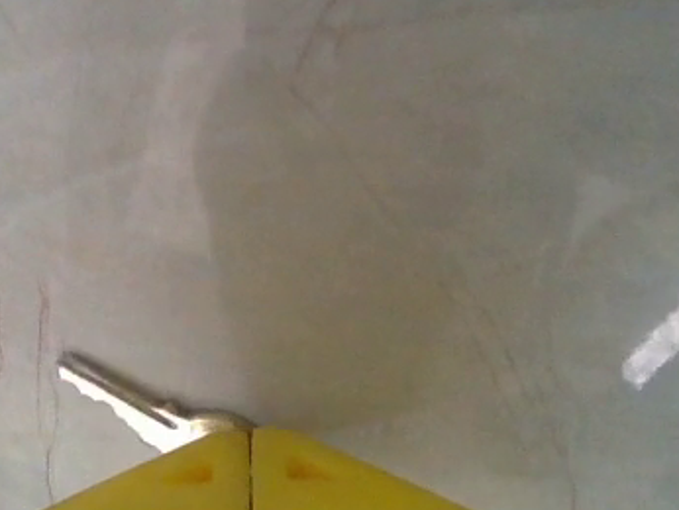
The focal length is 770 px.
Input: Can you tell how far the silver key at (118, 399) is from the camera? Give it in cm. A rough figure will do. Leave out the unit.
Output: 10
Input: Distance of the point at (340, 130) relative to the silver key at (118, 399)? Give it in cm. A rough figure will do. Leave out the unit.
Output: 5
Input: How far into the scene is the point at (340, 130), counting from the camera? Give it in cm. A rough figure will do. Leave out the unit.
Output: 7
Input: Looking at this photo, what's the depth of the point at (224, 473)? Give it in cm. A rough figure will do. Leave out the unit.
Output: 8
Input: Camera-to-point at (587, 479) range? Give it in cm. A rough figure will do. Leave out the unit.
Output: 9
Input: The point at (224, 473) from the point at (110, 316), distance? Give it in cm. A rough figure will do. Leave out the unit.
Output: 2
Input: What distance is the point at (628, 403) from the camera at? Give it in cm. A rough figure will do. Leave out the unit.
Output: 8
Input: Let me check the distance from the point at (309, 187) to the point at (628, 403). Give it in cm. A rough figure will do. Leave out the unit.
Output: 4
